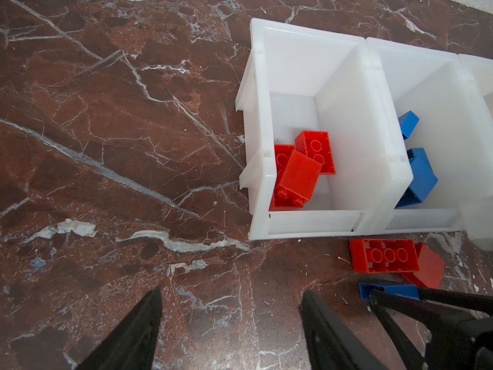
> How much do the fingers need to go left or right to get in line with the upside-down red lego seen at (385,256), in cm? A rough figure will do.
Right by 16 centimetres.
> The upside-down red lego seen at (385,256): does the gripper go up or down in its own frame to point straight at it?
Down.
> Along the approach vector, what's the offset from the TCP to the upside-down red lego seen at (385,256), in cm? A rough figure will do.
~10 centimetres.
